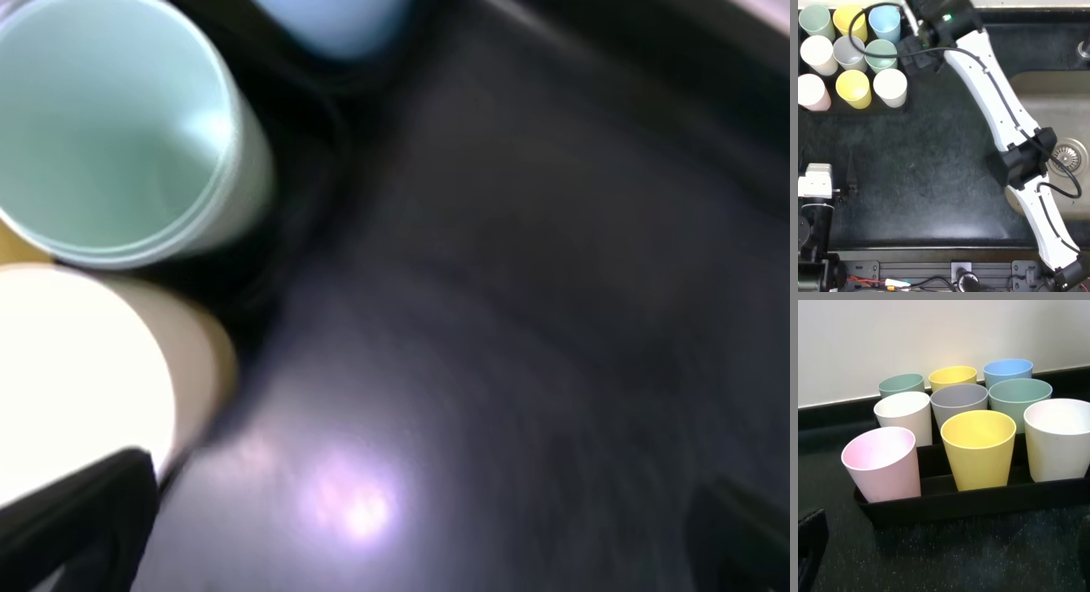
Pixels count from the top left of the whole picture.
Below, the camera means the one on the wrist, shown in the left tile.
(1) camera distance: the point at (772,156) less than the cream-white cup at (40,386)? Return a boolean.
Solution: False
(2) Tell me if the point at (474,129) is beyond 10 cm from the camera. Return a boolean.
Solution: True
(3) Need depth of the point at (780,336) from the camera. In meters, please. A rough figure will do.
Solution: Approximately 0.24 m.
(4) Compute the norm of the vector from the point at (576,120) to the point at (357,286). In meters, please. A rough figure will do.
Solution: Approximately 0.12 m.
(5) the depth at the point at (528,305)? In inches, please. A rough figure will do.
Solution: Approximately 10 in.
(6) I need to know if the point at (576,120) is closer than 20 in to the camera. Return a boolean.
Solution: True
